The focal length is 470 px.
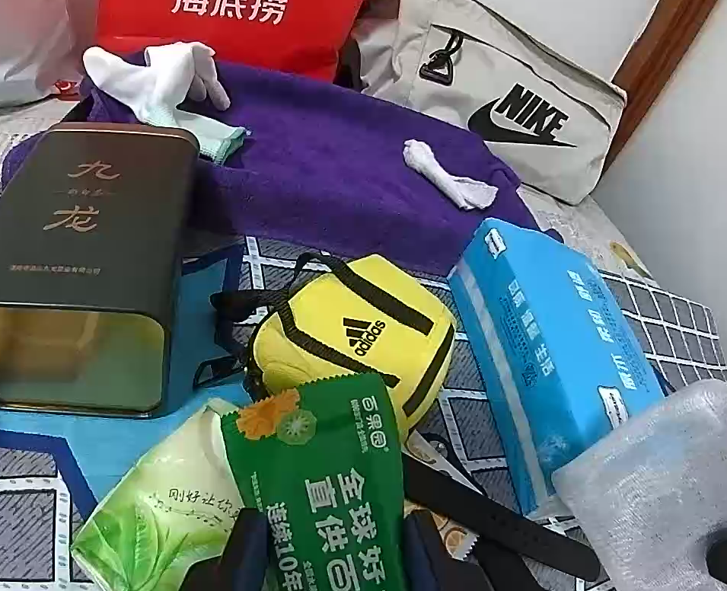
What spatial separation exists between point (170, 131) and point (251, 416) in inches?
5.66

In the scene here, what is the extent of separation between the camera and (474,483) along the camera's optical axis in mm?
197

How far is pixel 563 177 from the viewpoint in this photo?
1.664 feet

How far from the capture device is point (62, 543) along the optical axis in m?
0.114

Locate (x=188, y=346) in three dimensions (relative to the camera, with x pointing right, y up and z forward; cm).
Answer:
(-7.5, -2.0, 19.1)

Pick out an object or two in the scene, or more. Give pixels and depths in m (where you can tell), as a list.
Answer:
- green wet-wipe pack (160, 506): 0.117 m
- green snack packet (342, 560): 0.104 m
- blue tissue pack (547, 362): 0.196 m
- black strap (494, 522): 0.176 m
- purple towel (342, 178)
- dark tin (75, 271): 0.123 m

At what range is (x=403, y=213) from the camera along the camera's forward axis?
26.0cm

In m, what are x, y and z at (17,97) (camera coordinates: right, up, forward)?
(-0.271, 0.185, 0.284)

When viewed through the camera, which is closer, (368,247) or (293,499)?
(293,499)

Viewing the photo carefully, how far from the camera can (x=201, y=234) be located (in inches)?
9.48

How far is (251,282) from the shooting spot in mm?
229

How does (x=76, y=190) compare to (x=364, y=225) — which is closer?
(x=76, y=190)

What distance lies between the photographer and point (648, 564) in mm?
124

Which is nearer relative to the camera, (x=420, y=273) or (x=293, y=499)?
(x=293, y=499)

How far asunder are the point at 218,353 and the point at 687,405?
18.0cm

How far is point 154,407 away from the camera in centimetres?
16.0

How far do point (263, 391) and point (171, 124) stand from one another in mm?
196

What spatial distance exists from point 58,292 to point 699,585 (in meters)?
0.236
